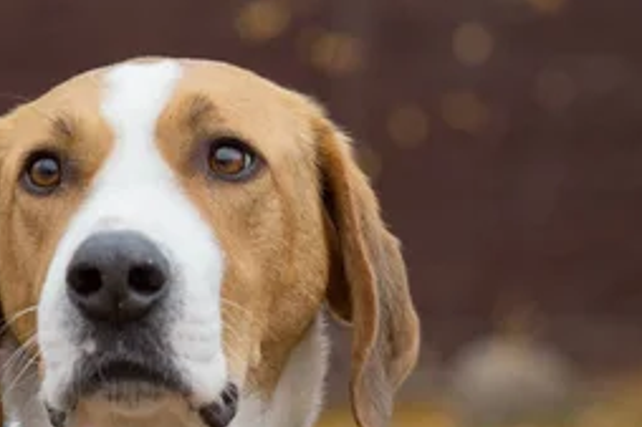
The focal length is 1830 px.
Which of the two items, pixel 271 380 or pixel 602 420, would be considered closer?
pixel 271 380

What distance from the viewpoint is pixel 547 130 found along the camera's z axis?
11.3 metres

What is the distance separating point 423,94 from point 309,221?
330 inches

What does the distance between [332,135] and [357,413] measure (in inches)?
17.9

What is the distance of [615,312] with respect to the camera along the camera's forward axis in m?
11.3

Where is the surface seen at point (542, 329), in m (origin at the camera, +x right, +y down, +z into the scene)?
(1.36, 0.71, 11.19)

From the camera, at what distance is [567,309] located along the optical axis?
1120 cm

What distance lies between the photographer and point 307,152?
2896mm

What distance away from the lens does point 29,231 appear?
2724 millimetres

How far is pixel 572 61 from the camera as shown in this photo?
11346 millimetres

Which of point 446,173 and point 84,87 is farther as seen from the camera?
point 446,173

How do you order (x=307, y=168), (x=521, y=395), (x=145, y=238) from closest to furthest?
1. (x=145, y=238)
2. (x=307, y=168)
3. (x=521, y=395)

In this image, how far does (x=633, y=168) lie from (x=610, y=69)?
627 millimetres

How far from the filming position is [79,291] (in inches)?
96.1

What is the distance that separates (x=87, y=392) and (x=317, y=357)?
1.54 feet

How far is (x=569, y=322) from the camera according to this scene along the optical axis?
36.8 ft

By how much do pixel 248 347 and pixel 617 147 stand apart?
8.91m

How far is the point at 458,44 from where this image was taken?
37.1 feet

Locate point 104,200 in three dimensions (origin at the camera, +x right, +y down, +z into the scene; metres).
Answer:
(-0.30, -0.02, 2.57)

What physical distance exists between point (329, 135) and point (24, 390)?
64cm

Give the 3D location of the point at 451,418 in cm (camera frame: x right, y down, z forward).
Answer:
(76, 119, 1058)

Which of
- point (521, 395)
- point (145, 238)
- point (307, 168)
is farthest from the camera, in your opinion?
point (521, 395)

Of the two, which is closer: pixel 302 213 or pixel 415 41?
pixel 302 213
